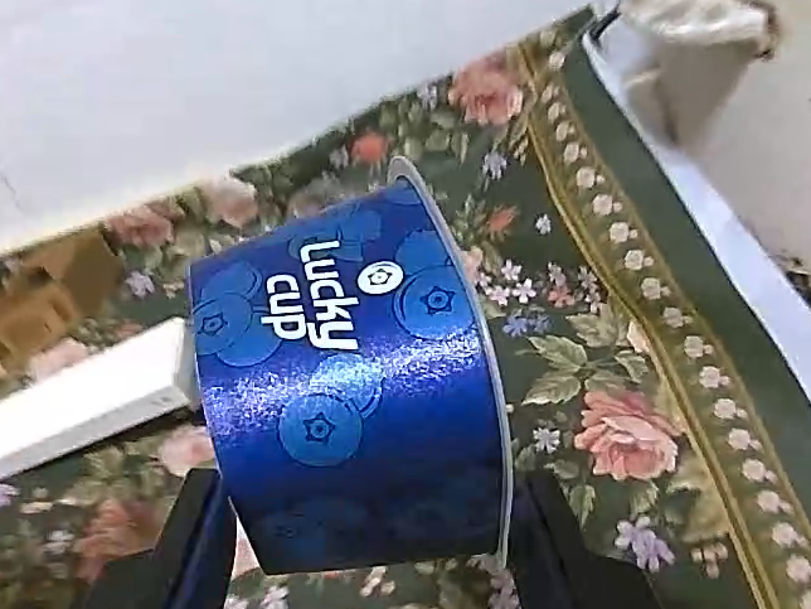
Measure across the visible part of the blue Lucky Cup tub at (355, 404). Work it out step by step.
Real size ~ 4.1 cm
Edges: (210, 435), (492, 342)
Size in pixels = sqrt((492 - 210)**2 + (435 - 342)**2) = 297 px
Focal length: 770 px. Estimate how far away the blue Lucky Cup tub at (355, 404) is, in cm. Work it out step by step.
Distance from the camera = focal length * real size / size in pixels = 770 * 4.1 / 297 = 10.6 cm
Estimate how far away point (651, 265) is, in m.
0.374
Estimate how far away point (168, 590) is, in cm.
8.3
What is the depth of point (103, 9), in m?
0.442
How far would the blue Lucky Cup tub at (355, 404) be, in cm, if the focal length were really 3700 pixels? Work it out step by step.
Distance from the camera = focal length * real size / size in pixels = 3700 * 4.1 / 297 = 51.1 cm
